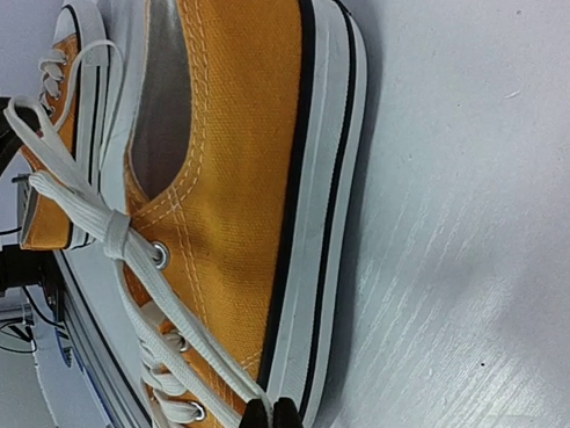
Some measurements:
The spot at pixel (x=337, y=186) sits 0.133 metres from the camera.
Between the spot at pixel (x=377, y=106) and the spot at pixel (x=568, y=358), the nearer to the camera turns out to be the spot at pixel (x=568, y=358).
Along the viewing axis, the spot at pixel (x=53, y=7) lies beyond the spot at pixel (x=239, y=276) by 0.368 metres.
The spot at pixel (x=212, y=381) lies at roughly 0.126 metres from the camera.
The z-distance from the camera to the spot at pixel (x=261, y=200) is 0.121 metres.
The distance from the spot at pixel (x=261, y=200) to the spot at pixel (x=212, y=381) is 0.063 metres.
